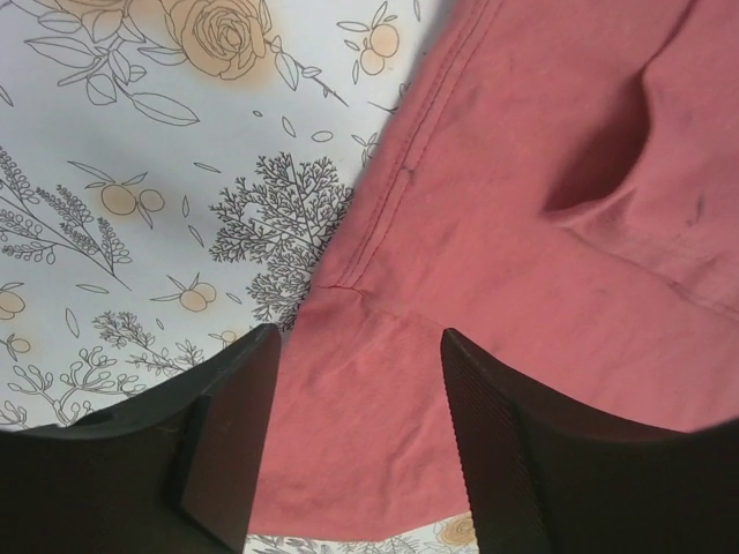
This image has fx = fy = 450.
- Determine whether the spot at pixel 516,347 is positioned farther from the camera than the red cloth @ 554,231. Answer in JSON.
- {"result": true}
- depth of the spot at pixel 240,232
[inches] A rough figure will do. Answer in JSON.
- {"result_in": 7}
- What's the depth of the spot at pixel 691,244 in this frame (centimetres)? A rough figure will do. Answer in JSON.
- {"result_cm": 21}
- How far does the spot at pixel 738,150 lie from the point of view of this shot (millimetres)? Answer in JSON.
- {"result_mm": 193}
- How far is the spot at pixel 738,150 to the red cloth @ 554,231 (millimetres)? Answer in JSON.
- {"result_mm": 84}
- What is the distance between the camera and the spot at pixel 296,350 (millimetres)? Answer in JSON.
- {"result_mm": 206}
